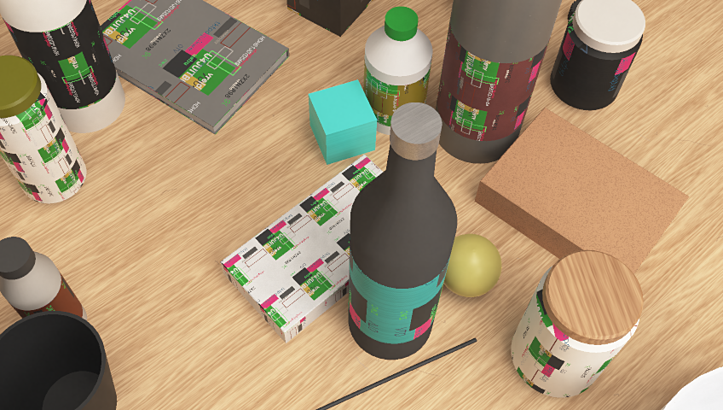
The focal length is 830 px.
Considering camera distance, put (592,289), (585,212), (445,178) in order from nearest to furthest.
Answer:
(592,289) → (585,212) → (445,178)

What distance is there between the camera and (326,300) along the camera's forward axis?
73.4 centimetres

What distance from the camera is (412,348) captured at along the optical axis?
720 millimetres

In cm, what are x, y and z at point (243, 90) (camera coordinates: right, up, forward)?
(-12.1, 11.7, 85.9)

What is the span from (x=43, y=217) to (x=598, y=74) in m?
0.553

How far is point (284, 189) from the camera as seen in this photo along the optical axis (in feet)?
2.680

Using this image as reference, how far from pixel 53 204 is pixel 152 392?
0.218 metres

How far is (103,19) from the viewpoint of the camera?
92.2cm

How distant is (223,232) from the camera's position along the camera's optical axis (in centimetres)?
79.1

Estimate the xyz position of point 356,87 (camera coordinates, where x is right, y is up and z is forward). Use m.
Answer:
(-0.005, 0.115, 0.816)

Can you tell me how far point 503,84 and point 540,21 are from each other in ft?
0.246

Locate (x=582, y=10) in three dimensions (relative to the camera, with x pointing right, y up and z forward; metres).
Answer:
(0.212, 0.186, 0.800)

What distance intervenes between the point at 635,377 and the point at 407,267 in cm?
28.1

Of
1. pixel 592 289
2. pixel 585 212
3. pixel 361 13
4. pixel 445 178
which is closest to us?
pixel 592 289

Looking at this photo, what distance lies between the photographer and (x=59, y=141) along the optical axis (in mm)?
742

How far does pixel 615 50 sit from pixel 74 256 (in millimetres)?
543

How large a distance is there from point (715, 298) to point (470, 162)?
26.1 centimetres

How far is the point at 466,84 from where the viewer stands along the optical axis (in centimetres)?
74.2

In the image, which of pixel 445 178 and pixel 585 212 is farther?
pixel 445 178

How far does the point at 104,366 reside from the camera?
62.4 cm

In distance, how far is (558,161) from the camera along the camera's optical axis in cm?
79.3

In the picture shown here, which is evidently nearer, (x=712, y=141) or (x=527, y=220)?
(x=527, y=220)
